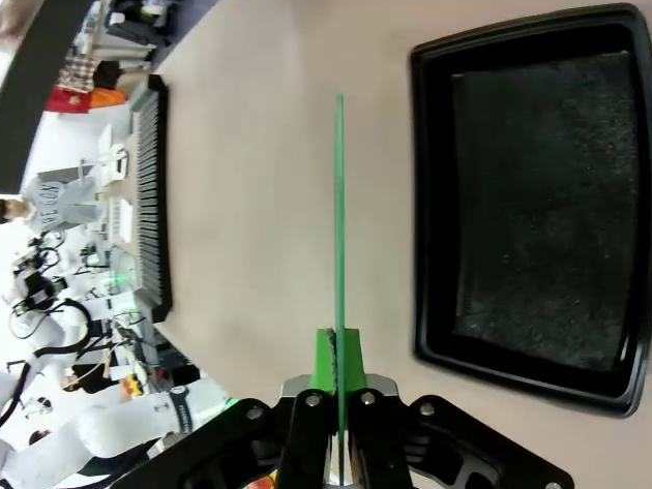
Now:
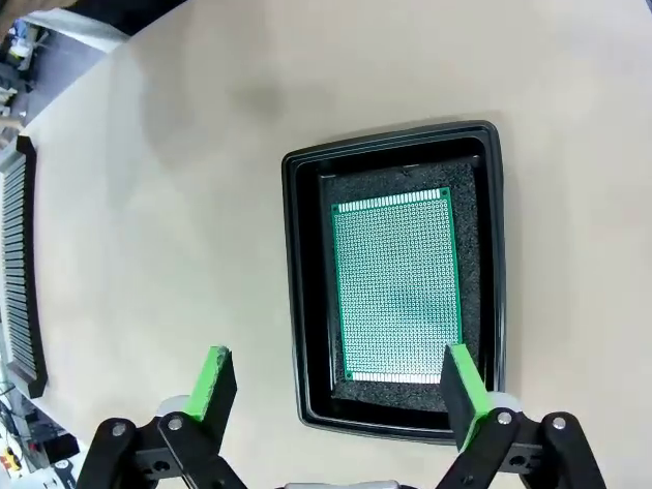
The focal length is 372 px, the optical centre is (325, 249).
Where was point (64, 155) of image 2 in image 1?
[195, 87]
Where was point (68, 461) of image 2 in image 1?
[186, 387]
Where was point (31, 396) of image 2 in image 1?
[154, 320]
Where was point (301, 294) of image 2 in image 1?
[428, 204]
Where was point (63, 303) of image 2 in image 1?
[192, 229]
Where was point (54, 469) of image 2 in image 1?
[169, 394]
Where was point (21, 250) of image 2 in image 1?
[154, 181]
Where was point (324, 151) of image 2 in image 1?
[454, 42]
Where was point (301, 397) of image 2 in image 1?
[416, 331]
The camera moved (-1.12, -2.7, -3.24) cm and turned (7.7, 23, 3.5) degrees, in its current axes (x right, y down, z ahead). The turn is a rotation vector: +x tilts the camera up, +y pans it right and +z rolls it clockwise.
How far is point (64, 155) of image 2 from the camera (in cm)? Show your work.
Match in image 1: (195, 87)
Lens distortion: too large to triangulate
Depth ≈ 46.0 cm
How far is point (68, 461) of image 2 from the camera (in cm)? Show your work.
Match in image 1: (186, 387)
Lens distortion: too large to triangulate
Depth ≈ 62.2 cm
